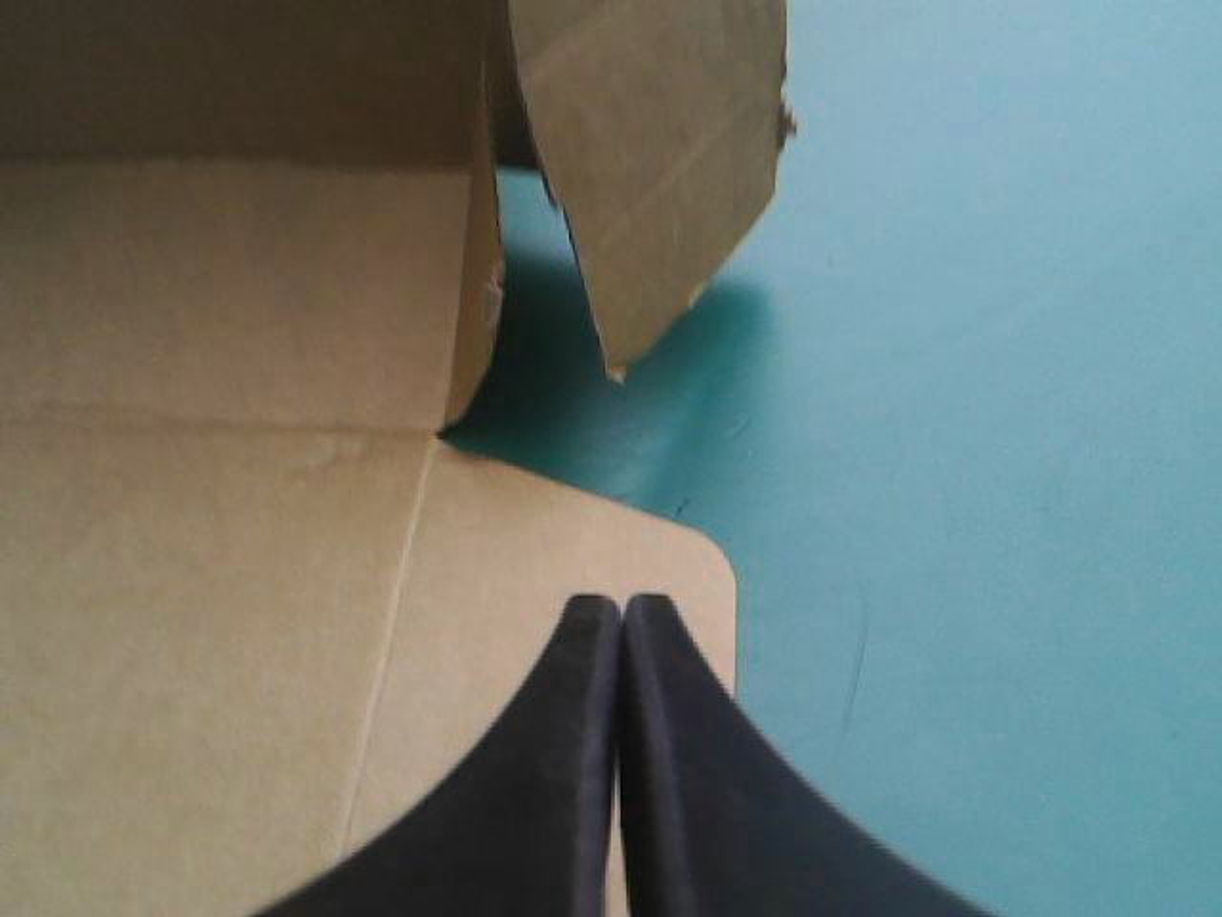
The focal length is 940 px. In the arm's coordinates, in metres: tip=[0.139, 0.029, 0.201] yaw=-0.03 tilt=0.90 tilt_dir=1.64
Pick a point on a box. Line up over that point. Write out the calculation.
Box: at (277, 600)
Going straight down, the gripper lands at: (668, 807)
Offset right in the picture ~ -0.109 m
Offset up in the picture ~ 0.053 m
Picture right, in the arm's axes = (cos(yaw), sin(yaw)) = (cos(-0.03), sin(-0.03)) = (1.000, -0.030)
Picture up, in the arm's axes = (-sin(yaw), cos(yaw)) = (0.030, 1.000)
Move = offset right * picture right + offset up * picture up = -0.109 * (1.000, -0.030) + 0.053 * (0.030, 1.000) = (-0.107, 0.056) m
New position = tip + move = (0.139, 0.029) + (-0.107, 0.056) = (0.032, 0.085) m
Length of the move = sqrt((-0.107)**2 + 0.056**2) = 0.121 m
Lined up already (within 0.02 m)? 0.121 >= 0.02, so no
